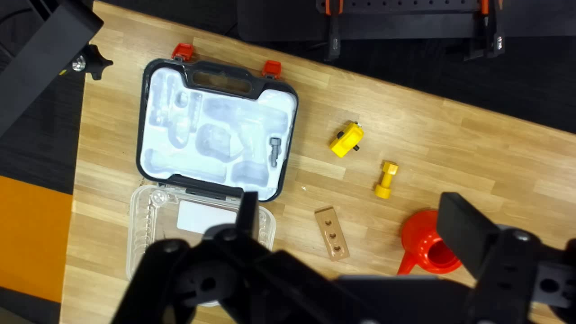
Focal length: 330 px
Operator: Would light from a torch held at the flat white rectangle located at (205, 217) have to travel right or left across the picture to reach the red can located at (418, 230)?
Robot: right
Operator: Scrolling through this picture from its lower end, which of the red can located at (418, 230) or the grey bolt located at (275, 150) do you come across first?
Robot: the red can
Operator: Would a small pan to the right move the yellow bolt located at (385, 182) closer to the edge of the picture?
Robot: no
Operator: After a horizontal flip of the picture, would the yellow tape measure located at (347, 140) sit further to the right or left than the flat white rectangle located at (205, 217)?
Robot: left
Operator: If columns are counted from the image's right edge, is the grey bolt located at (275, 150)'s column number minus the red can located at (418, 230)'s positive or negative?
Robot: positive
